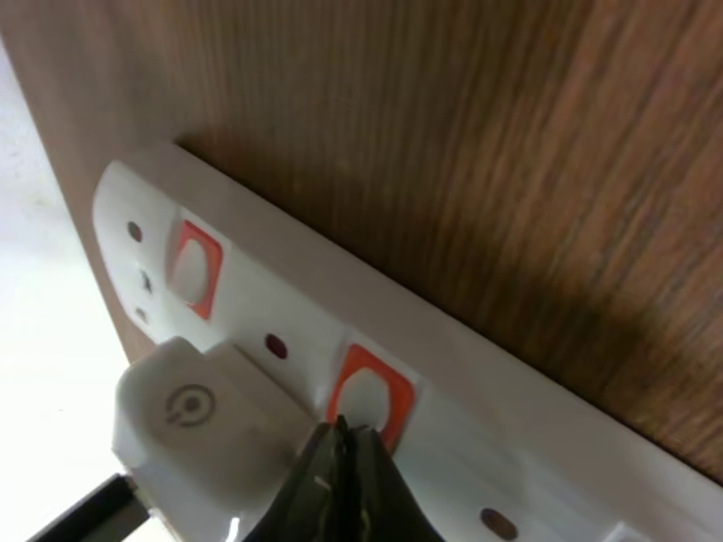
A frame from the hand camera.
I'm trying to figure out if point (70,497) or point (336,21) is closer to the camera. Which?
(A) point (70,497)
(B) point (336,21)

(B) point (336,21)

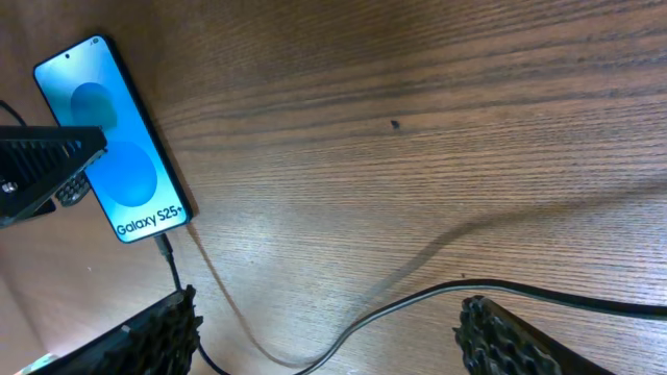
I'm trying to figure out if point (462,53) or point (339,43) is closer to the camera. Which?
(A) point (339,43)
(B) point (462,53)

(B) point (462,53)

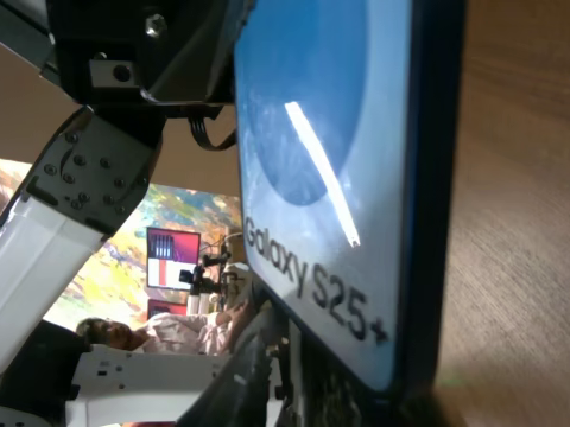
I'm trying to figure out if point (140,381) or point (55,204) is closer to the camera. Which?
(A) point (140,381)
(B) point (55,204)

(B) point (55,204)

